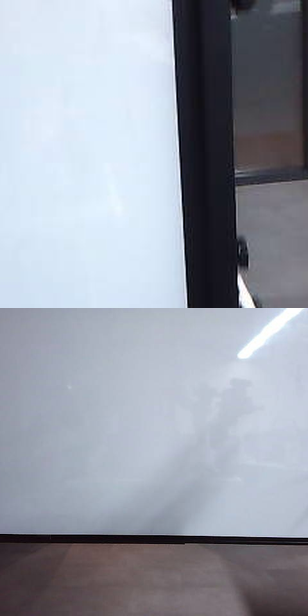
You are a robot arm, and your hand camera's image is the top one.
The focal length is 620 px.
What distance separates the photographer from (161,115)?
0.437 metres

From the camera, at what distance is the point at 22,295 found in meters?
0.458

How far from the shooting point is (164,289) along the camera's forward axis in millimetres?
472

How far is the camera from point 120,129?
1.430 ft

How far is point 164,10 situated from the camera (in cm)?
42.0

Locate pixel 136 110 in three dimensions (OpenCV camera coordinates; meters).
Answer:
(-0.012, -0.030, 0.434)

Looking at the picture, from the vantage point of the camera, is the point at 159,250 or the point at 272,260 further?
the point at 272,260

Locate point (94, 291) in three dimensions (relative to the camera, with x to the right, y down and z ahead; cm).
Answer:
(-4.6, 10.5, 46.5)

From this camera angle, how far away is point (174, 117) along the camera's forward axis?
0.439 metres

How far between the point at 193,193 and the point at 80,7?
0.496 ft

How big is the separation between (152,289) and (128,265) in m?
0.029

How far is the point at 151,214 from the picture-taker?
455mm

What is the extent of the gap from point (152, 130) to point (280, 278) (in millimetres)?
1975

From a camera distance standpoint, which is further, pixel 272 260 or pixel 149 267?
pixel 272 260

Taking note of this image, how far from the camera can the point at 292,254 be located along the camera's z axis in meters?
2.494

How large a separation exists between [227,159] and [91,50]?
0.392ft

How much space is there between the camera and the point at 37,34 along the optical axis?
413mm

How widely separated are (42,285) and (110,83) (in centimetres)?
16.0

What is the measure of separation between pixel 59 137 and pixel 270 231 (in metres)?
2.391

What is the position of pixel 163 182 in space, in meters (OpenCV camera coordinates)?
(0.007, 0.021, 0.449)
